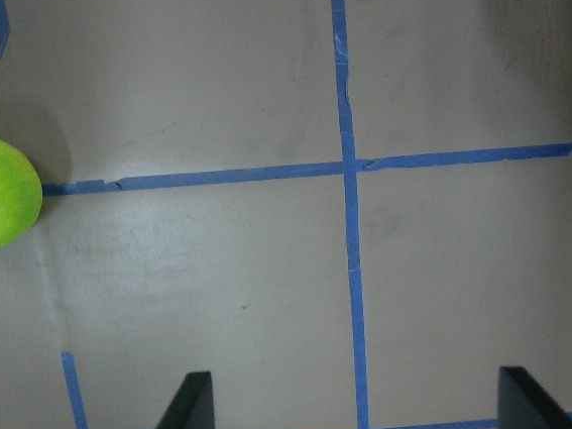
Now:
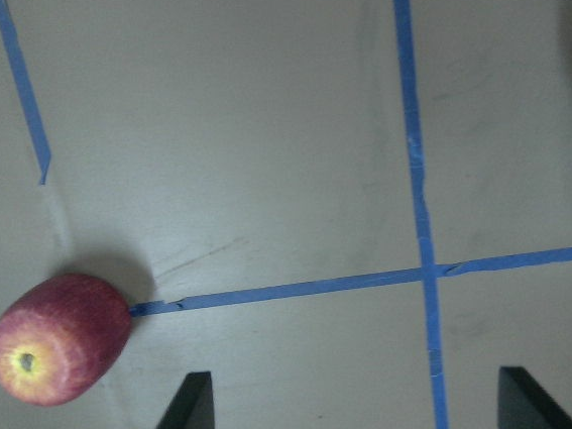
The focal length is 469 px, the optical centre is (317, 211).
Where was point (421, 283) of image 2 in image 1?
[342, 176]
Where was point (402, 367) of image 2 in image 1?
[323, 259]
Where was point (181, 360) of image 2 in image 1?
[116, 242]
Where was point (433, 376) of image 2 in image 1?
[352, 269]
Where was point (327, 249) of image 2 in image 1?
[258, 138]
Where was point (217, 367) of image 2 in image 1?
[149, 251]
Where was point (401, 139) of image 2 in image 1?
[327, 36]
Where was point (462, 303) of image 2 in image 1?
[379, 198]
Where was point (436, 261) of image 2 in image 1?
[356, 156]
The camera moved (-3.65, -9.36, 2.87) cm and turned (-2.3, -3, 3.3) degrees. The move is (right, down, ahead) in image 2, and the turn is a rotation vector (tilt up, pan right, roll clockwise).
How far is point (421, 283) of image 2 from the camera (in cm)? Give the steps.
Match in image 1: (342, 176)
Lens distortion: small
Without the rotation = (342, 176) rotated by (2.3, 3, -3.3) degrees = (364, 155)
Parallax in y = 155 - 283 = -128 px
Pixels from centre = 155 - 211 = -56 px
Depth = (focal length * move down - pixels from centre * move ahead) / parallax = (469 * (-9.36) - (-56) * 2.87) / (-128) = (-4389.84 - (-160.72)) / (-128) = -4229.12 / (-128) = 33.0 cm
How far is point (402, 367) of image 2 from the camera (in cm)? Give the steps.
Match in image 1: (323, 259)
Lens distortion: small
Without the rotation = (323, 259) rotated by (2.3, 3, -3.3) degrees = (350, 239)
Parallax in y = 239 - 367 = -128 px
Pixels from centre = 239 - 211 = 28 px
Depth = (focal length * move down - pixels from centre * move ahead) / parallax = (469 * (-9.36) - 28 * 2.87) / (-128) = (-4389.84 - 80.36) / (-128) = -4470.2 / (-128) = 34.9 cm
